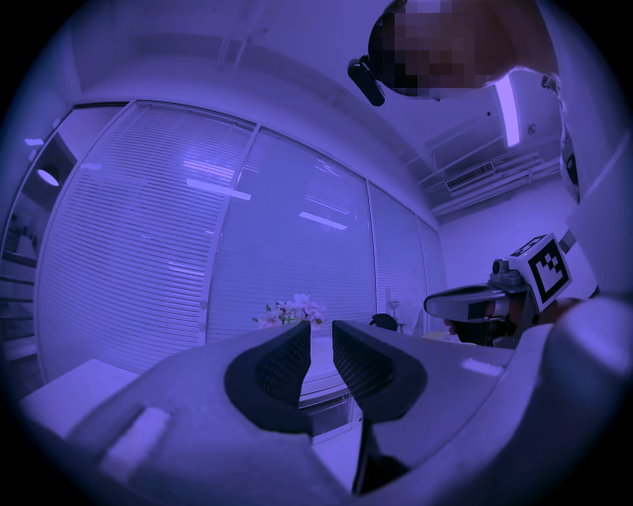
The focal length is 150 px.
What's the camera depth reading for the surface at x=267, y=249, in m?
0.73
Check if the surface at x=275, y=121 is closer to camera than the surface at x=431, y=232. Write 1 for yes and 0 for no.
1
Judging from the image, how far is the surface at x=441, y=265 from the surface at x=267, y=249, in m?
2.78
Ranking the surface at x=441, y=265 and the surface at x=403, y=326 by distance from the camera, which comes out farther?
surface at x=441, y=265
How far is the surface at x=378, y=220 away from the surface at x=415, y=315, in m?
1.10
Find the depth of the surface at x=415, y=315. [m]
1.36
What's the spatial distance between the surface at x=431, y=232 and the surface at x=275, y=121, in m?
2.66
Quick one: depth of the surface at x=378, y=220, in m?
1.30
